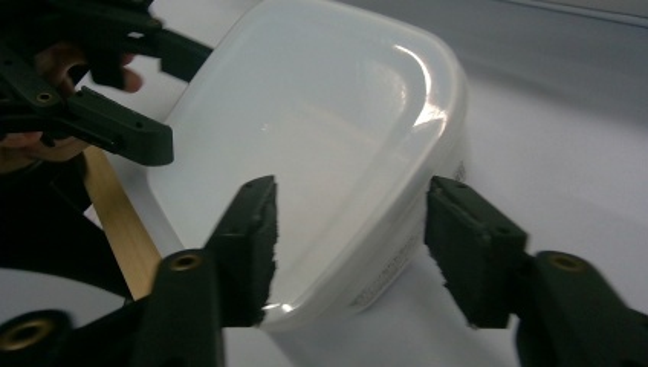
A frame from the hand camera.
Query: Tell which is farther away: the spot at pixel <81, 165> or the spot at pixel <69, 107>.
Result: Probably the spot at pixel <81, 165>.
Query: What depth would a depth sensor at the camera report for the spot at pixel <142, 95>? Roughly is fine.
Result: 32 cm from the camera.
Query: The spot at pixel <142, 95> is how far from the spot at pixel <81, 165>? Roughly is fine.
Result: Roughly 9 cm.
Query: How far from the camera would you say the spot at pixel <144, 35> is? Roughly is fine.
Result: It's 18 cm away.
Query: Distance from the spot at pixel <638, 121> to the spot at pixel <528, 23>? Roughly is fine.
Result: Roughly 7 cm in a straight line.
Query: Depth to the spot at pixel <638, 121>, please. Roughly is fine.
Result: About 14 cm.
